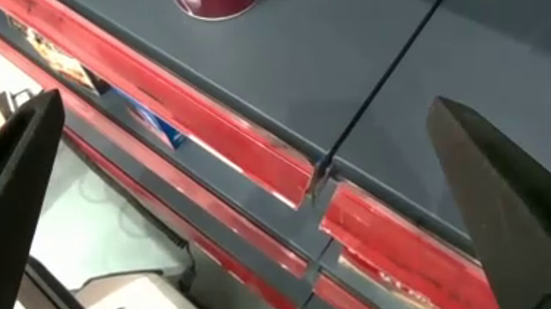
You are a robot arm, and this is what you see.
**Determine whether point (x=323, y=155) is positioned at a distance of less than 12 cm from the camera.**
no

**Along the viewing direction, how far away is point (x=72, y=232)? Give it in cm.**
The camera is 127.1 cm from point (x=72, y=232).

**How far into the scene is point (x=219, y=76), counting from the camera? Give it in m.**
Around 0.309 m.

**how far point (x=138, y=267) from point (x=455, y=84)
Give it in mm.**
Roughly 1106 mm in a straight line.

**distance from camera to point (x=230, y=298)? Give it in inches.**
It's roughly 48.3 in from the lens.

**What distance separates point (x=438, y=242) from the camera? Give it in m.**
It's 0.264 m away.

